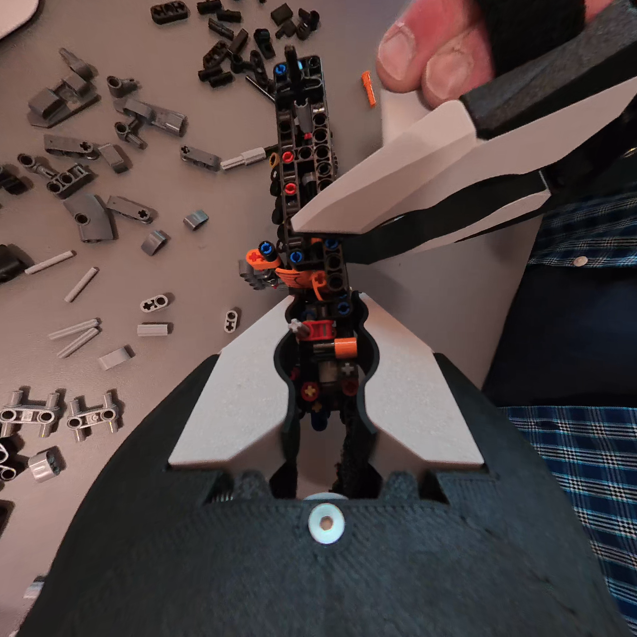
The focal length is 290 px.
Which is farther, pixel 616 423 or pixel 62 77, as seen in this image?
pixel 616 423

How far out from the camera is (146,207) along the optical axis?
0.189m

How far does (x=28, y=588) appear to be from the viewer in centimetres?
16.3

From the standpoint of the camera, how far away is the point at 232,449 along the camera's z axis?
0.213 feet

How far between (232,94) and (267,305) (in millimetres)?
150

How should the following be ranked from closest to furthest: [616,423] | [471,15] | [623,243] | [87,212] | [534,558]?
[534,558] < [471,15] < [87,212] < [616,423] < [623,243]

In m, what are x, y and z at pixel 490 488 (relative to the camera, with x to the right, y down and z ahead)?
(0.034, 0.034, 0.056)

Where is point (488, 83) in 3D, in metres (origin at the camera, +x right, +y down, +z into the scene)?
(0.044, -0.061, 0.074)

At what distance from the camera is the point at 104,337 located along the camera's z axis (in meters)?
0.180

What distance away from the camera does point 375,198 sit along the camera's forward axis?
0.094 meters

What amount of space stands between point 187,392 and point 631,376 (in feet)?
0.980

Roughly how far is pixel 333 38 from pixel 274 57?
57mm

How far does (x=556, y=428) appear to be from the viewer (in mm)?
223

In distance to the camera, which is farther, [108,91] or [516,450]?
[108,91]

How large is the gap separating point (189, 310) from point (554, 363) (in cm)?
30.6

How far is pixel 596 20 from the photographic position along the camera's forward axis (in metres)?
0.063

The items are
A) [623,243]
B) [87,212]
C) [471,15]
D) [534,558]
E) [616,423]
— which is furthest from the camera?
[623,243]

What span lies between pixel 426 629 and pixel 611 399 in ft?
0.893

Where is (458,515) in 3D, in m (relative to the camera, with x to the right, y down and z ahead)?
(0.024, 0.034, 0.049)

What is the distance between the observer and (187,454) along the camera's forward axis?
2.54 inches

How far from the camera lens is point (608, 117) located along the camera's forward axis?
0.079m

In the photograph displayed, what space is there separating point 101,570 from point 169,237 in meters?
0.184

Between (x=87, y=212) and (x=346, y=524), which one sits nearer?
(x=346, y=524)
